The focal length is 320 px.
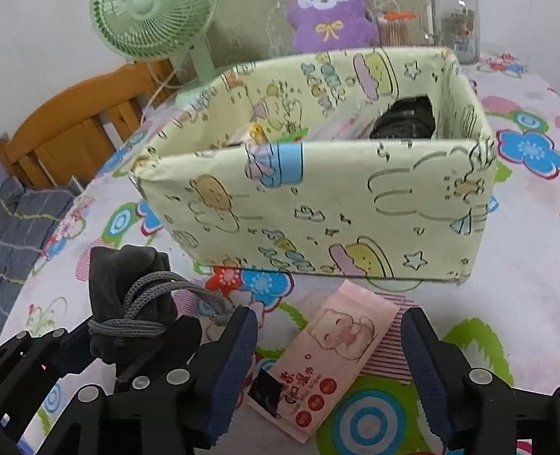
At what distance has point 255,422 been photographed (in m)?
0.15

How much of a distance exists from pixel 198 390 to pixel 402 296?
5.48 inches

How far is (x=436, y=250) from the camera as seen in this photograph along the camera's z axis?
153 millimetres

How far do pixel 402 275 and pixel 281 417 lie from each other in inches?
4.20

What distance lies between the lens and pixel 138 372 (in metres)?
0.11

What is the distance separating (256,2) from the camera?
0.53 meters

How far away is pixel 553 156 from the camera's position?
21.6 cm

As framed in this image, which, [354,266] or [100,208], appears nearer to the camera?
[354,266]

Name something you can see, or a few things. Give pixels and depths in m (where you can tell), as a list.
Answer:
- green desk fan (150, 4): 0.352 m
- glass jar (457, 19)
- purple plush (328, 9): 0.425 m
- box (331, 200): 0.146 m
- pouch (129, 288): 0.125 m

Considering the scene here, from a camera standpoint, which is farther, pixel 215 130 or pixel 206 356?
pixel 215 130

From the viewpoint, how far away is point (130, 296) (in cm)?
12.4

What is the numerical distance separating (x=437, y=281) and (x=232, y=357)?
0.14 metres

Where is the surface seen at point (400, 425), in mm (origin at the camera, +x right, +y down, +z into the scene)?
(56, 99, 128)

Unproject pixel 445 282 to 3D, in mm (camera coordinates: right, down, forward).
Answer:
(100, 34, 174)

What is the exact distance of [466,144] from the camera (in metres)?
0.11

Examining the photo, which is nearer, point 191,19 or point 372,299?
point 372,299

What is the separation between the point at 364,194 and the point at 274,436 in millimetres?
133

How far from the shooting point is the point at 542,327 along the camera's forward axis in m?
0.13
